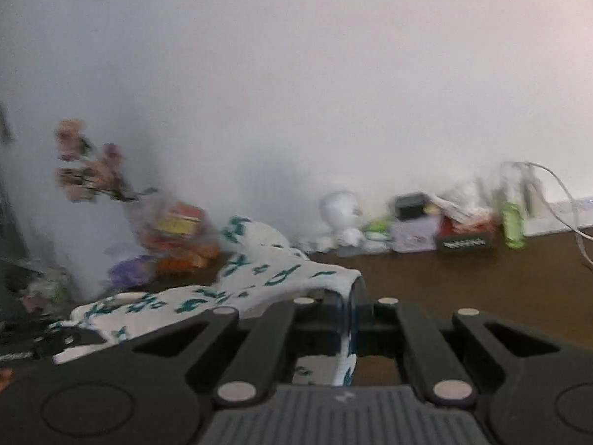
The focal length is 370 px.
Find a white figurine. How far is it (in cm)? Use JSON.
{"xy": [340, 209], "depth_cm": 76.6}
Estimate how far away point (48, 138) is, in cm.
129.2
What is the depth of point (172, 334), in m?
0.08
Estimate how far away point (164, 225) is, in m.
0.91
